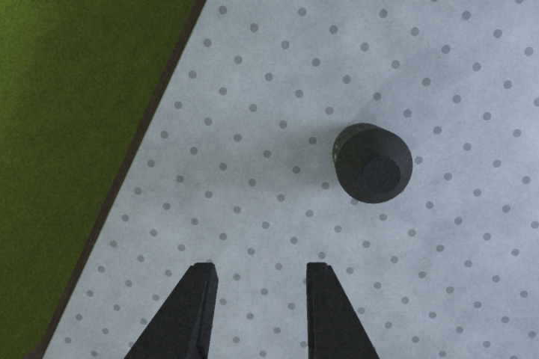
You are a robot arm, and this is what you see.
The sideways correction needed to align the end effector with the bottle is 0.074 metres right.
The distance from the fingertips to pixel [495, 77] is 0.406 metres.
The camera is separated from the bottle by 0.316 metres.
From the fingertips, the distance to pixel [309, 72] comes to 0.349 metres.
